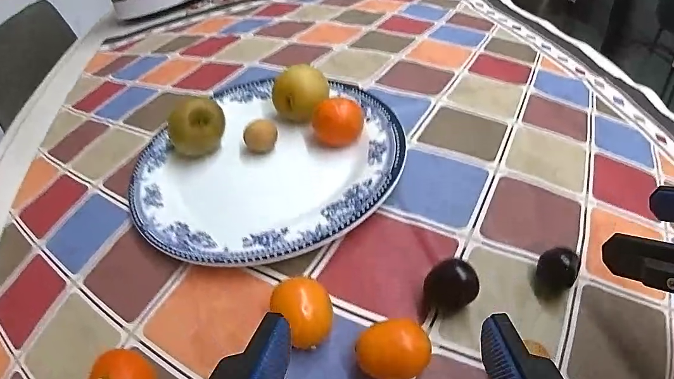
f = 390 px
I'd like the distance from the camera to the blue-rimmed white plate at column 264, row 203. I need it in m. 0.259
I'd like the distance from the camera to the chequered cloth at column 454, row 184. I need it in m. 0.279
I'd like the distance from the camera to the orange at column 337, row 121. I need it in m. 0.284
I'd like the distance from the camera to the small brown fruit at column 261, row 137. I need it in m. 0.285
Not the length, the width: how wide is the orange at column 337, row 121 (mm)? 42
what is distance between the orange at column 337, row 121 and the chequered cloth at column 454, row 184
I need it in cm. 9.9
